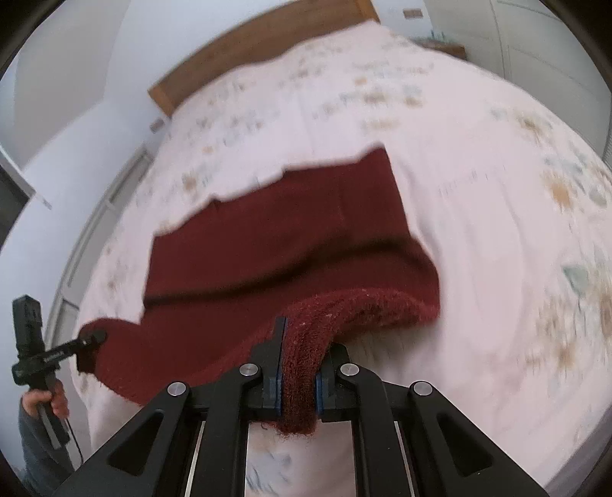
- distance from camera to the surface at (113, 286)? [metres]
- Roughly 0.531 metres from the viewpoint.
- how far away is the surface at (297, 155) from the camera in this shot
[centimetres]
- Somewhere near 42.5 centimetres.
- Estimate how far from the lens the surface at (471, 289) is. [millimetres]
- It's roughly 186 millimetres from the lens.
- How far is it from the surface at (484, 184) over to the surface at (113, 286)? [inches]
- roughly 34.2 inches
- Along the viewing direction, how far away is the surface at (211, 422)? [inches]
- Maybe 2.0 inches.
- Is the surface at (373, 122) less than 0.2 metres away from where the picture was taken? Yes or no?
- No.
